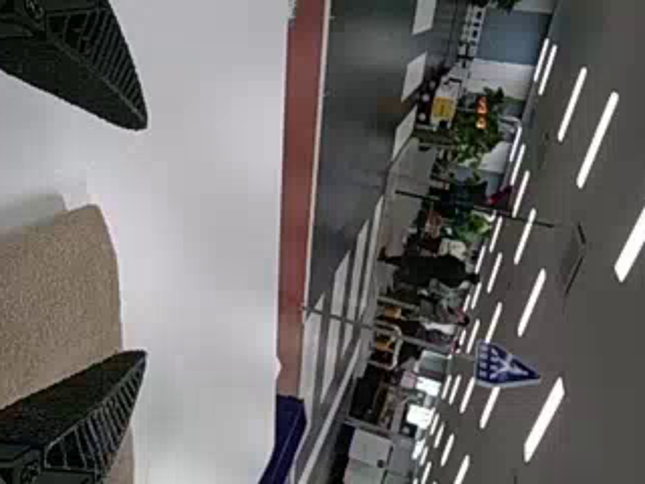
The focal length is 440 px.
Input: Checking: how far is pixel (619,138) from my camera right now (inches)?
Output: 191.5
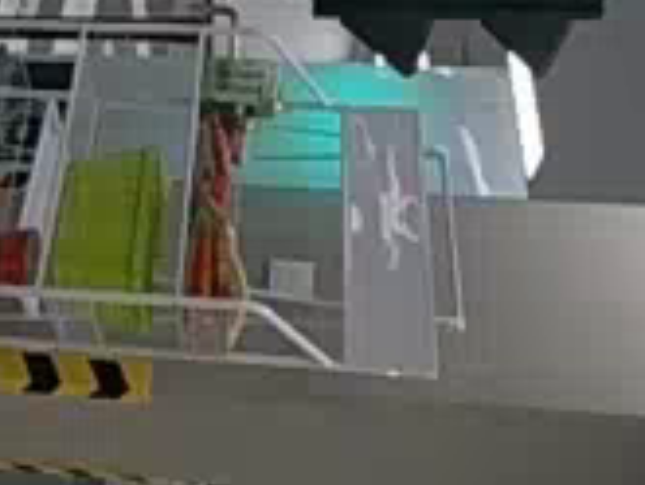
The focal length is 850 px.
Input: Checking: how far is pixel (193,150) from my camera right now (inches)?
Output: 71.4
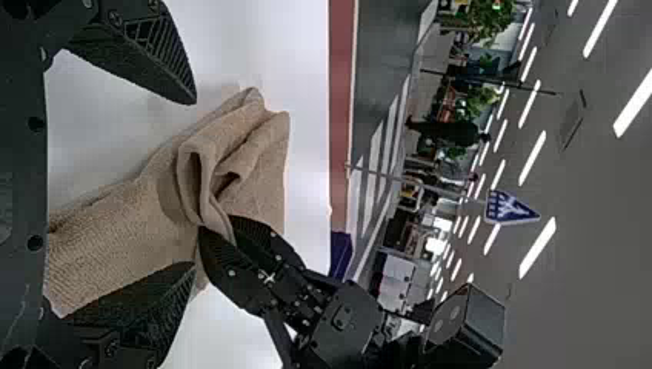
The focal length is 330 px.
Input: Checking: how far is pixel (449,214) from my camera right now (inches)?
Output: 343.1
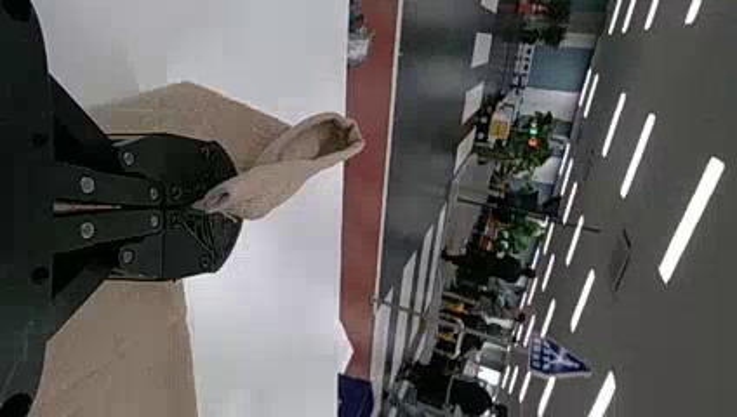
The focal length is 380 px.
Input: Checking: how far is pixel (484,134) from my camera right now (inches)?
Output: 319.3
